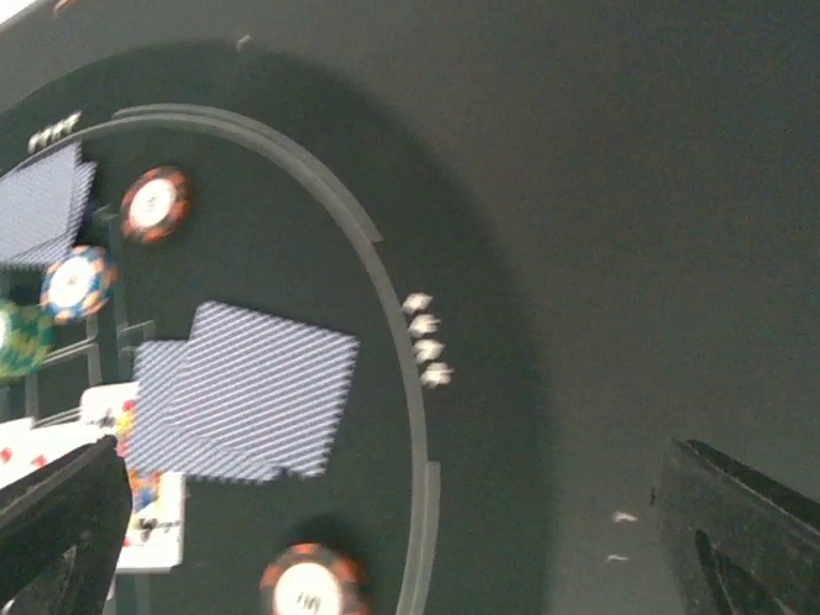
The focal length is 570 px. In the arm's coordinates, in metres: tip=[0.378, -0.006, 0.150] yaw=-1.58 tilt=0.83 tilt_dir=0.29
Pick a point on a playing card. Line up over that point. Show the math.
Playing card: at (157, 520)
Going straight down, the gripper lands at: (499, 473)
Gap right in the picture ~ -0.159 m
Gap up in the picture ~ -0.022 m
Picture right, in the arm's axes = (cos(yaw), sin(yaw)) = (cos(-1.58), sin(-1.58)) = (-0.009, -1.000)
Picture up, in the arm's axes = (-sin(yaw), cos(yaw)) = (1.000, -0.009)
Move = gap right * picture right + gap up * picture up = -0.159 * (-0.009, -1.000) + (-0.022) * (1.000, -0.009) = (-0.021, 0.159) m
Target = tip + move = (0.378, -0.006) + (-0.021, 0.159) = (0.357, 0.153) m
Length of the move = sqrt((-0.021)**2 + 0.159**2) = 0.160 m
Lined up before moving (within 0.02 m)? 0.160 >= 0.02, so no
